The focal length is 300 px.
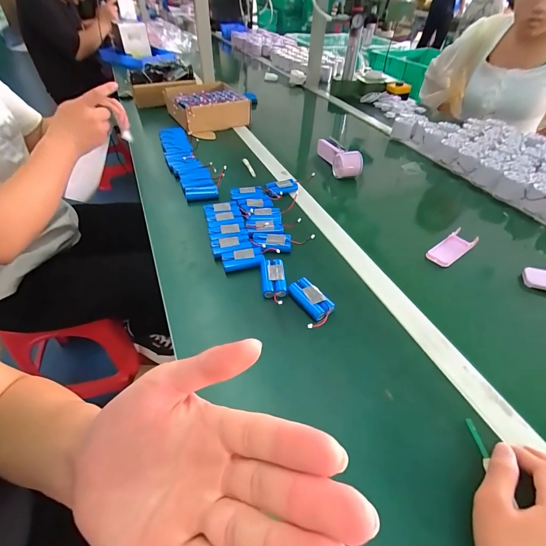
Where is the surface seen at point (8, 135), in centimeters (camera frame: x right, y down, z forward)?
(-54.1, -28.1, 61.1)

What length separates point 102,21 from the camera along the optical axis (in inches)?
68.97

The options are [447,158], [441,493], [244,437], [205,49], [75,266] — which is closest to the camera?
[244,437]

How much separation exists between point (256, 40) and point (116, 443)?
2.71 meters

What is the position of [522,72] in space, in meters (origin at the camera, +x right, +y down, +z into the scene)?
(0.763, -0.613, 0.915)

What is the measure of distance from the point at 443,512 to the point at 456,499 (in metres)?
0.02

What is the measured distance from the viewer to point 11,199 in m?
0.48

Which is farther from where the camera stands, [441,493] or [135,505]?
[441,493]

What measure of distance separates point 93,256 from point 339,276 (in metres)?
0.61

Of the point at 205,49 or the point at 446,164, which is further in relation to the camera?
the point at 205,49

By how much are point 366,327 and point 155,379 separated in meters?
0.30

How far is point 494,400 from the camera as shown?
345 millimetres

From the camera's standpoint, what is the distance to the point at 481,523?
238mm

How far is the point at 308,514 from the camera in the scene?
99mm

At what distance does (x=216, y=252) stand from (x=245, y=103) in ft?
2.17

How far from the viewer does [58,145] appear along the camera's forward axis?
1.707 feet

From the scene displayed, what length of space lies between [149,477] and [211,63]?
146.4 cm

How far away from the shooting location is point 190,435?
156mm

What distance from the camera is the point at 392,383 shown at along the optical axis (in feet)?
1.17

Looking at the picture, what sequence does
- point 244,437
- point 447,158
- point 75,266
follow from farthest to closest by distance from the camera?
1. point 447,158
2. point 75,266
3. point 244,437

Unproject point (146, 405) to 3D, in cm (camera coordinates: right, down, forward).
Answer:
(-6.9, 7.3, 16.3)

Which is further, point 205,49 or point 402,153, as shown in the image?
point 205,49

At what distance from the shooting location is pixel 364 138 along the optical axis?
1195mm
